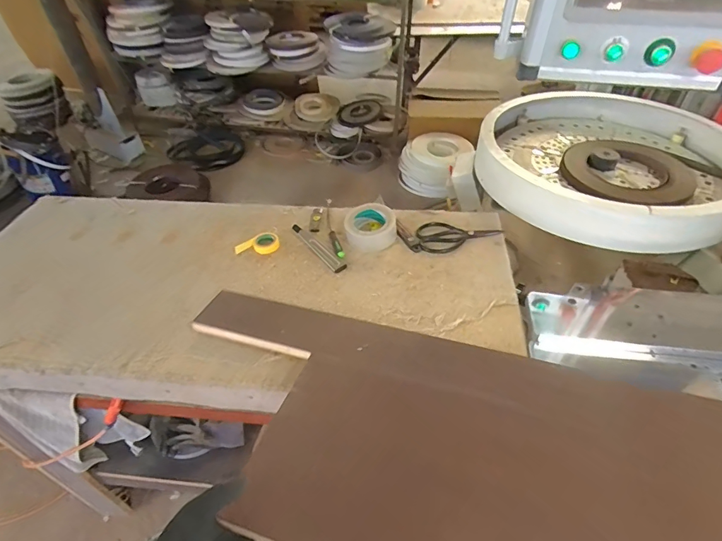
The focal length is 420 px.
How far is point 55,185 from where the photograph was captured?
233.3 centimetres

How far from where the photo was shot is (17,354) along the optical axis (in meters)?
0.752

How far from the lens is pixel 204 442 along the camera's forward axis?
124.0 centimetres

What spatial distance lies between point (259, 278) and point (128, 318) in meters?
0.253

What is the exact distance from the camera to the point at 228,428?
49.59 inches

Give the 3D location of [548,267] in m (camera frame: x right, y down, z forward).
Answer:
(0.992, -0.018, 2.217)

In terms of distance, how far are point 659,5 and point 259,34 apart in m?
2.295

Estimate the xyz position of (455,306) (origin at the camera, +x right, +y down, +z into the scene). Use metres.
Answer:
(0.183, 0.069, 0.806)

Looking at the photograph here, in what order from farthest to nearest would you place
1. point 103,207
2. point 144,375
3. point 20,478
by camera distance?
point 20,478 → point 103,207 → point 144,375

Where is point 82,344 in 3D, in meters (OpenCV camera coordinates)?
(-0.509, 0.136, 0.764)

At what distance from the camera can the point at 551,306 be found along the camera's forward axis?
121.3 cm

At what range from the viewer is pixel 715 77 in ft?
2.387

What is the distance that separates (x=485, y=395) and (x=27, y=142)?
2.481 metres

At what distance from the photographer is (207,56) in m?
2.515

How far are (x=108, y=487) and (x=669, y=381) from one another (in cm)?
164.8

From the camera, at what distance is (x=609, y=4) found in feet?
2.273

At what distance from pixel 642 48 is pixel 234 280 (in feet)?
2.871

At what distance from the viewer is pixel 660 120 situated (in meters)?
1.283

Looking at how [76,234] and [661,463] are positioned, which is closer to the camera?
[661,463]

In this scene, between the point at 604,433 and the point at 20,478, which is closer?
the point at 604,433

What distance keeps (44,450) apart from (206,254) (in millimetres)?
603

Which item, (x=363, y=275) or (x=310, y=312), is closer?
(x=310, y=312)

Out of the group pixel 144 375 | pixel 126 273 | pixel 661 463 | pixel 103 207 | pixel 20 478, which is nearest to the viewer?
pixel 661 463
